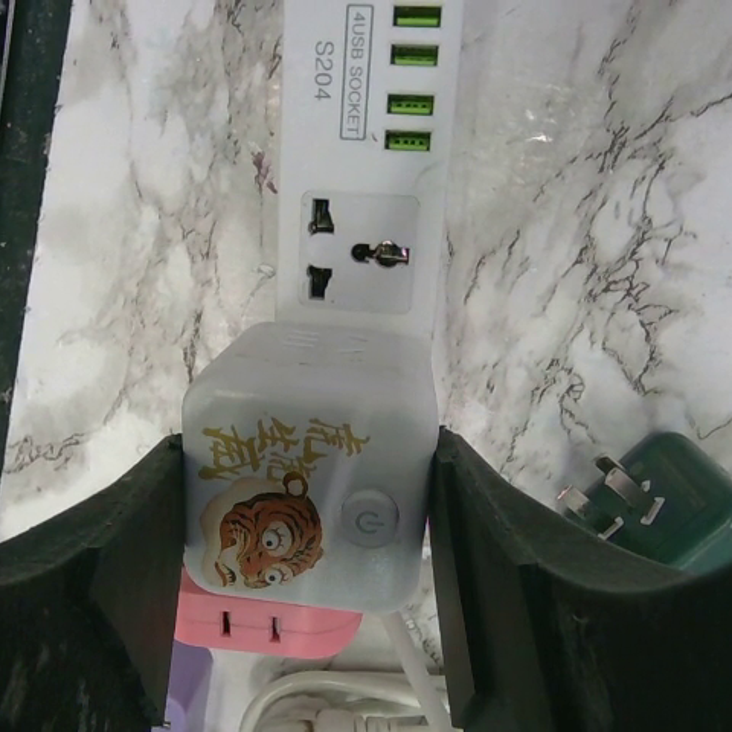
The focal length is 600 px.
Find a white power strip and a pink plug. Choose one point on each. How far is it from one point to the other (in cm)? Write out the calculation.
White power strip: pixel (369, 64), depth ≈ 16.2 cm
Pink plug: pixel (211, 621), depth ≈ 14.9 cm
Difference across the image ≈ 15.2 cm
Depth difference = 16.2 - 14.9 = 1.3 cm
Distance = sqrt(difference across the image^2 + depth difference^2) = sqrt(15.2^2 + 1.3^2) = 15.3 cm
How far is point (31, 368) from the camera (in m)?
0.235
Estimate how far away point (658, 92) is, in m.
0.181
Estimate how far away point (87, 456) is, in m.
0.243
